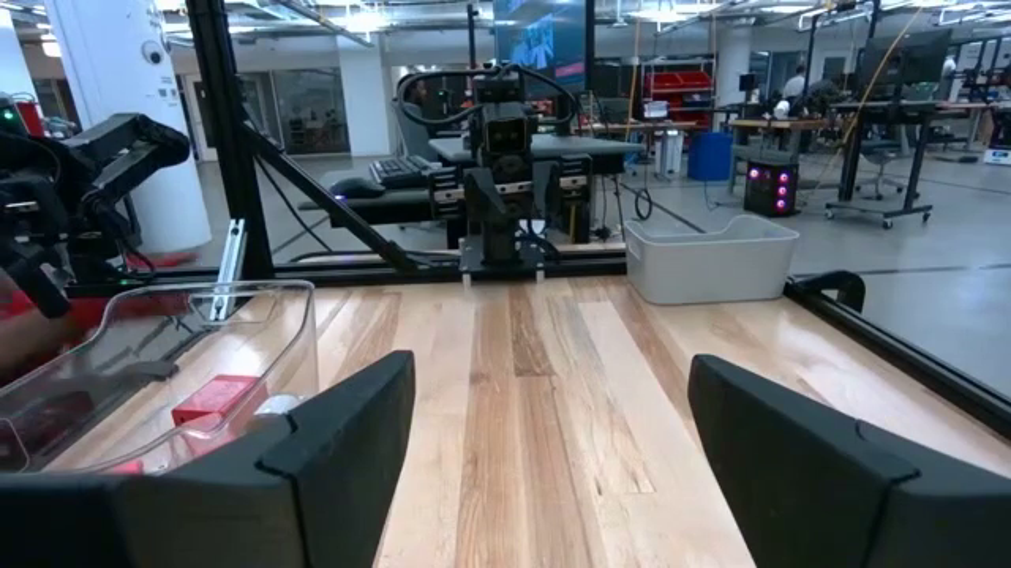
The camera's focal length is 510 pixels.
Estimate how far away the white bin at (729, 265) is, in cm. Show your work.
Actual size ~ 20.1 cm
Opposite edges: (627, 264), (792, 255)
Size in pixels = sqrt((792 - 627)**2 + (264 - 255)**2) = 165 px
Depth = focal length * actual size / size in pixels = 510 * 20.1 / 165 = 62.1 cm
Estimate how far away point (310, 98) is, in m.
4.362
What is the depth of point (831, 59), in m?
4.466
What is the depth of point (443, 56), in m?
4.426
